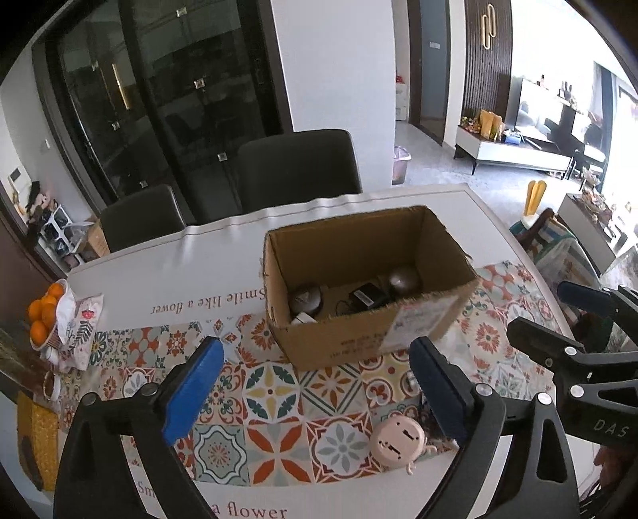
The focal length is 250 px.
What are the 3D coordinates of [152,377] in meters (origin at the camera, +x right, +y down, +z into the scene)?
(-0.295, 0.190, 0.339)

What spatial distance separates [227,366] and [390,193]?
0.529 meters

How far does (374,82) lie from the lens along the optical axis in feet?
3.188

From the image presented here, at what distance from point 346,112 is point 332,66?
0.277 m

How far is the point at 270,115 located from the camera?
3.666ft

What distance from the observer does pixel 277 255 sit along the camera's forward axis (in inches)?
13.38

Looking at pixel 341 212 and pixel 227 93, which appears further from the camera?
pixel 227 93

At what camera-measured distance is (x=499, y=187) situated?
173.4 cm

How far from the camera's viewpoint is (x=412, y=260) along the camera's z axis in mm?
389

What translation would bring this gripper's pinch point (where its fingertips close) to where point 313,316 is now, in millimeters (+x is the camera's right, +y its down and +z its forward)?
(-4, 34, 240)

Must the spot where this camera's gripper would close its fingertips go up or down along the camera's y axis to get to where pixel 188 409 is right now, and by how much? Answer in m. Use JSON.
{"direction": "down", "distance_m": 0.017}

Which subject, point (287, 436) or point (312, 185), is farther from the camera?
point (312, 185)

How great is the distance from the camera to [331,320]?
0.716ft

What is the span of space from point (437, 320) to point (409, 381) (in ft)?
0.344

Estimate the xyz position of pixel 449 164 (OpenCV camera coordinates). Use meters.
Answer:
(1.325, -1.070, 2.022)

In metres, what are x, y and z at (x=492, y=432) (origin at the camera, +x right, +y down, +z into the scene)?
(0.051, 0.046, 0.045)

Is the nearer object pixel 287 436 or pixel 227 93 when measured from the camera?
pixel 287 436

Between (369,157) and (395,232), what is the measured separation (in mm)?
1194

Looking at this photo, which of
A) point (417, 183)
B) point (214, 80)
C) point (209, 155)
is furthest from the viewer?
point (417, 183)

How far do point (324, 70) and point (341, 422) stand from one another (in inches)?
52.68

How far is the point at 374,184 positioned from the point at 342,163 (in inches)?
35.35

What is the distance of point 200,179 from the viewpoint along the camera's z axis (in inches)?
53.67

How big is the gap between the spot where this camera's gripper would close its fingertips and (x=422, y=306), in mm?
144

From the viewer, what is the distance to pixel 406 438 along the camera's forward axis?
0.753 ft

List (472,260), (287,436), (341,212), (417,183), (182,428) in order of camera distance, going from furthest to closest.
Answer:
(417,183) > (341,212) > (472,260) > (287,436) > (182,428)

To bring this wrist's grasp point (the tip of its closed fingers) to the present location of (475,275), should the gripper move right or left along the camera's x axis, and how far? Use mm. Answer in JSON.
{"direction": "right", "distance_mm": 173}

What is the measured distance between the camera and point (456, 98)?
65.63 inches
